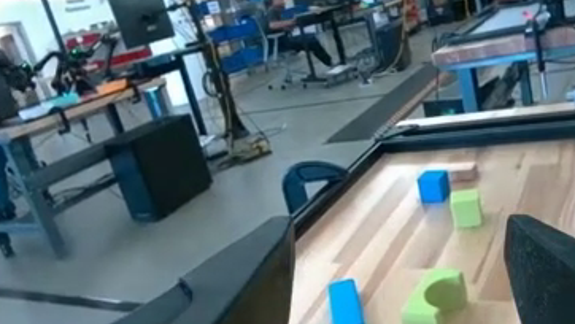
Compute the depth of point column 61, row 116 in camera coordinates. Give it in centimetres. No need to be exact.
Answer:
354
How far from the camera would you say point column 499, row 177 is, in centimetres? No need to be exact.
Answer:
62
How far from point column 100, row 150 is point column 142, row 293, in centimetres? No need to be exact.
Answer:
139
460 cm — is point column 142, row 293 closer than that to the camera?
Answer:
Yes
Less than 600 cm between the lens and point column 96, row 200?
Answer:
Yes
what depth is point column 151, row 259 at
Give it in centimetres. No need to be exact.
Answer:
309
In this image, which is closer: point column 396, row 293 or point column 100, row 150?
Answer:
point column 396, row 293
